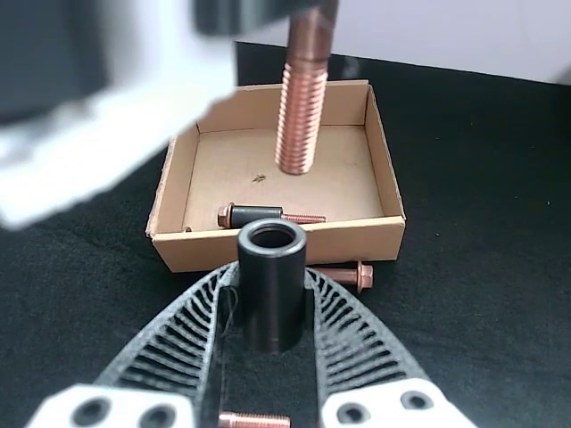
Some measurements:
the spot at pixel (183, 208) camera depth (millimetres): 303
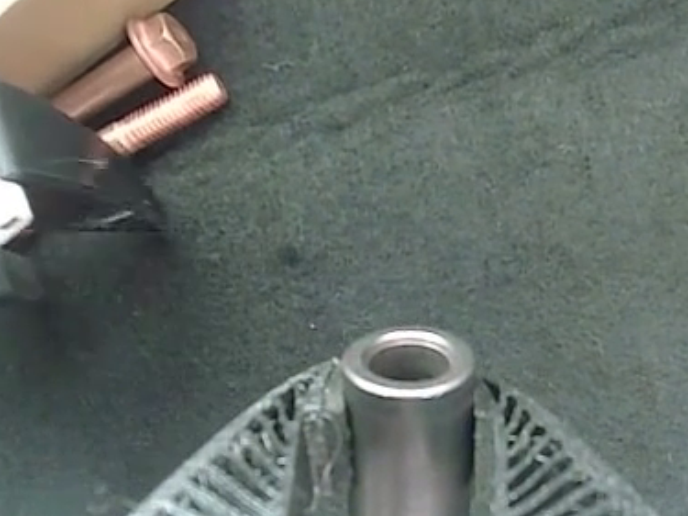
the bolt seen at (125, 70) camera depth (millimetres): 236
